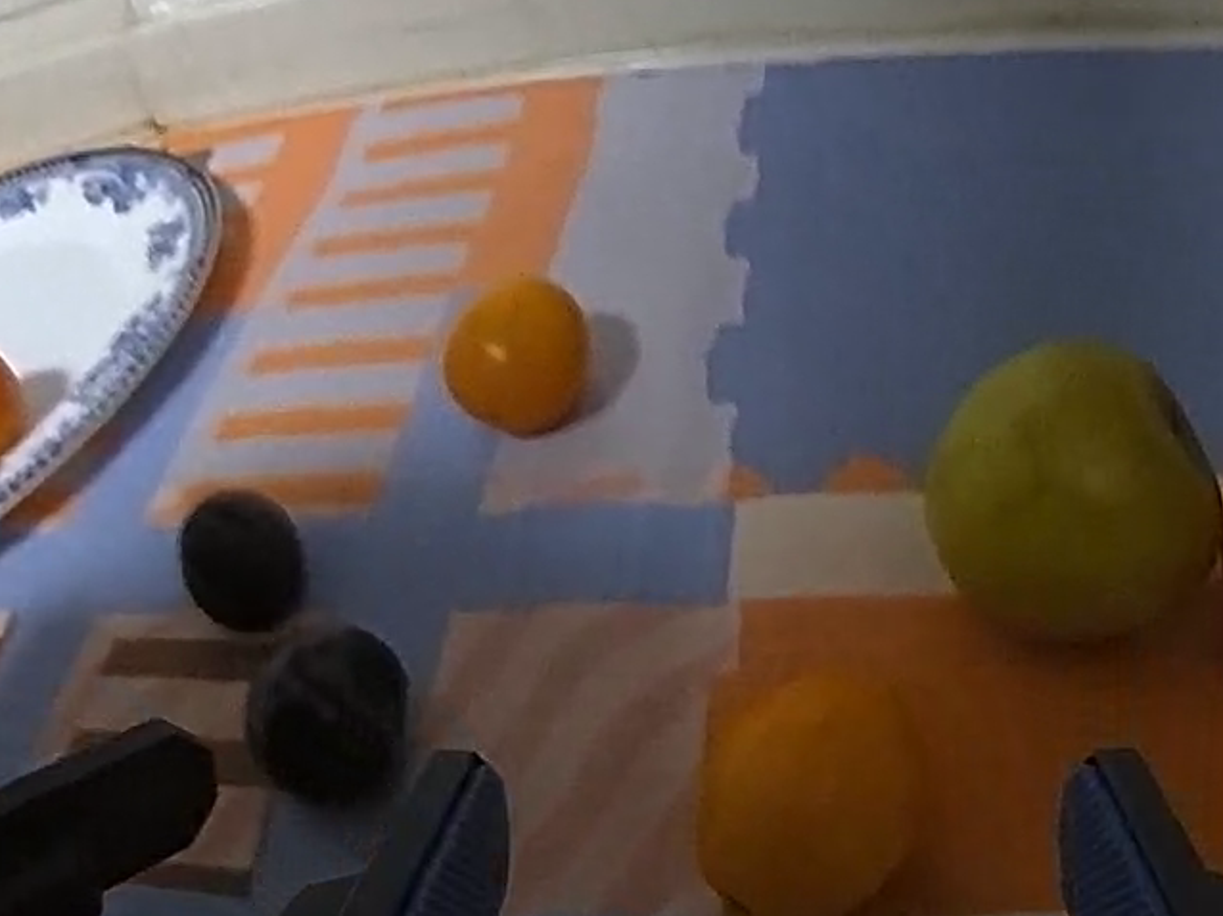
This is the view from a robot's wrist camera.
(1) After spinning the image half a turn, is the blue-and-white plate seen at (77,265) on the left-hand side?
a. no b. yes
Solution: a. no
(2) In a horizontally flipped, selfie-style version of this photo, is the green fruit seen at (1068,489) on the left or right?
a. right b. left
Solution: b. left
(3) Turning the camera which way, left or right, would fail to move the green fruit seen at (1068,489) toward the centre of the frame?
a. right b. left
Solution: b. left
